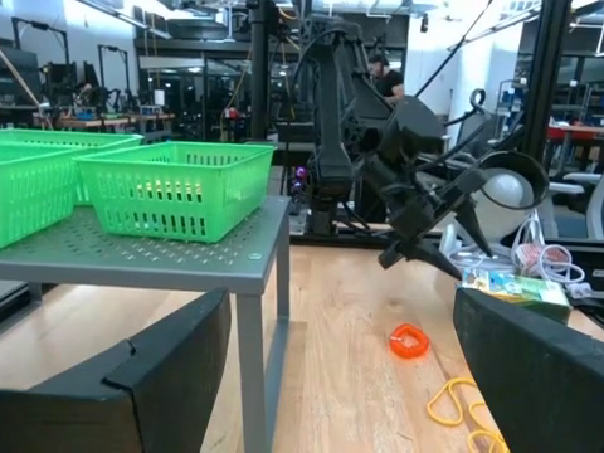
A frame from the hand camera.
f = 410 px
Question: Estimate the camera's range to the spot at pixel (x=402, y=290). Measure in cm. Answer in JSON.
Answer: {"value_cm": 59.5}

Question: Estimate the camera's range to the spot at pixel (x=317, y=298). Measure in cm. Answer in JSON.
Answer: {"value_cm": 55.9}

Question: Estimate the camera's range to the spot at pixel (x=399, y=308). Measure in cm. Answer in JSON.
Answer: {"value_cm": 53.8}

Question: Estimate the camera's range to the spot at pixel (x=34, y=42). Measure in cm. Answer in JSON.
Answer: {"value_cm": 401.5}

